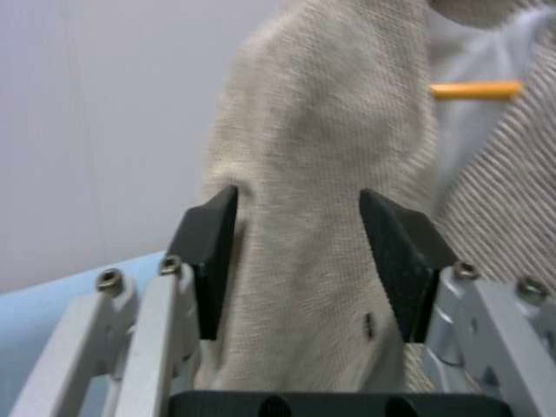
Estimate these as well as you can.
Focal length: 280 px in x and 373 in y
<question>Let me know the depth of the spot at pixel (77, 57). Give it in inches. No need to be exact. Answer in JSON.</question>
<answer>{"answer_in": 21}</answer>
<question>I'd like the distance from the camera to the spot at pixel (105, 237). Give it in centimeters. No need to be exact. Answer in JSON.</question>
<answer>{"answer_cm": 61}</answer>
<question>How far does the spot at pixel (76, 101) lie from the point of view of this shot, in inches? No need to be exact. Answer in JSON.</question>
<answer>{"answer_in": 22}</answer>
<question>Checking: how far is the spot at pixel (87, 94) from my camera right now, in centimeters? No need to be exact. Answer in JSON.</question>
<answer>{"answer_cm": 55}</answer>
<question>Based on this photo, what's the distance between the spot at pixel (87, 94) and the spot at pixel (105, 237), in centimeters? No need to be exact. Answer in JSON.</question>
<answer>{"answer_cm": 22}</answer>
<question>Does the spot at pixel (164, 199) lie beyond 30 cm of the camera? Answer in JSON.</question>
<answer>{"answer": true}</answer>
